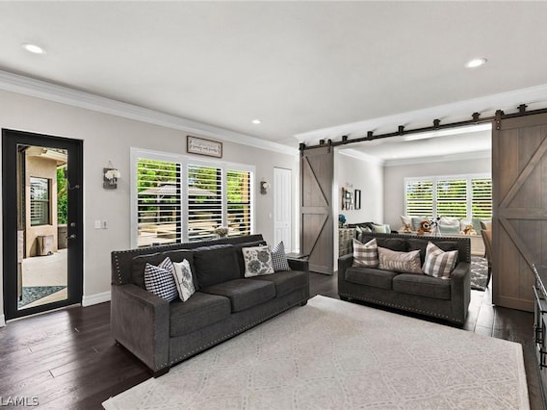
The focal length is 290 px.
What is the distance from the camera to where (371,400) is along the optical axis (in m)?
1.99

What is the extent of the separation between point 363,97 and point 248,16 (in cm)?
222

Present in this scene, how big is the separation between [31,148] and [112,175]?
92 centimetres

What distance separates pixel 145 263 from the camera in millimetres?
2819

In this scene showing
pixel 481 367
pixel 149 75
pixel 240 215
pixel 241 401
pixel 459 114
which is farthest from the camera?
pixel 240 215

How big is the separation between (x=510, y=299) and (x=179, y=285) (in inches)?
166

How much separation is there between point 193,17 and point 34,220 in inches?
127

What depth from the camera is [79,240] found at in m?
3.94

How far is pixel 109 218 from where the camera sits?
415cm

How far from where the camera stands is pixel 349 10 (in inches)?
84.3

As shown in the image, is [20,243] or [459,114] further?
[459,114]

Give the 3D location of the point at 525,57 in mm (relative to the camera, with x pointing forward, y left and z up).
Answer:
(2787, -2480, 1455)

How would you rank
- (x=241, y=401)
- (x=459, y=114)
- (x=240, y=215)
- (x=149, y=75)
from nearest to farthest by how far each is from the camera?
1. (x=241, y=401)
2. (x=149, y=75)
3. (x=459, y=114)
4. (x=240, y=215)

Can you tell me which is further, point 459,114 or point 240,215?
point 240,215

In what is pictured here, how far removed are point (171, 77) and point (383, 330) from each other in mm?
3692

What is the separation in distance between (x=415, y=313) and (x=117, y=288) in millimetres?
3413

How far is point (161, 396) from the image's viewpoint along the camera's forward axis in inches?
81.9

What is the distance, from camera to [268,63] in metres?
2.97

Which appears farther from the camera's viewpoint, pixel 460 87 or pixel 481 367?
pixel 460 87

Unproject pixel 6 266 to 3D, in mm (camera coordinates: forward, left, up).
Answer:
(3389, 3096, -708)

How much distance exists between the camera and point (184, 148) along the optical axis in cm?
508

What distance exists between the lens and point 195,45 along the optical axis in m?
2.66

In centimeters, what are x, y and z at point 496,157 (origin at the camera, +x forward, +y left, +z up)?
(390, -307, 66)
